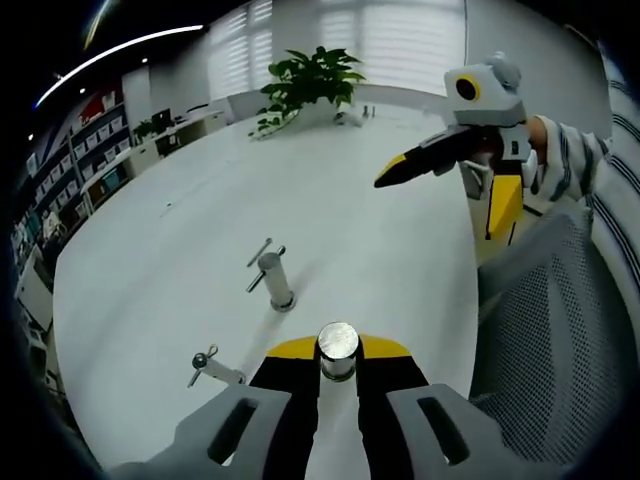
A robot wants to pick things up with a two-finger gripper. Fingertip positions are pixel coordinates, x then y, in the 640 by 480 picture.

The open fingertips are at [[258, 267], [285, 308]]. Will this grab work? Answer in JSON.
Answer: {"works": true}

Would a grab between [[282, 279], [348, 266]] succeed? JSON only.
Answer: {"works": false, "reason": "finger_hits_object"}

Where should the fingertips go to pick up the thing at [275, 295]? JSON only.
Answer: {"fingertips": [[237, 293], [304, 281]]}

